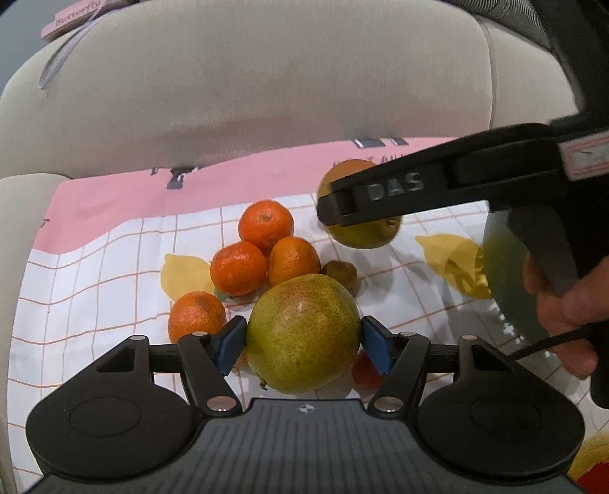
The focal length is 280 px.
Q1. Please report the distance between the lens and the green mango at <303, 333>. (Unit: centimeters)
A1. 12

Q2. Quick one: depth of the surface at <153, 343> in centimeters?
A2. 19

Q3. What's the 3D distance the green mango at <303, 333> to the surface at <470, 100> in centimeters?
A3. 51

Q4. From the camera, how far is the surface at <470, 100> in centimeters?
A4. 39

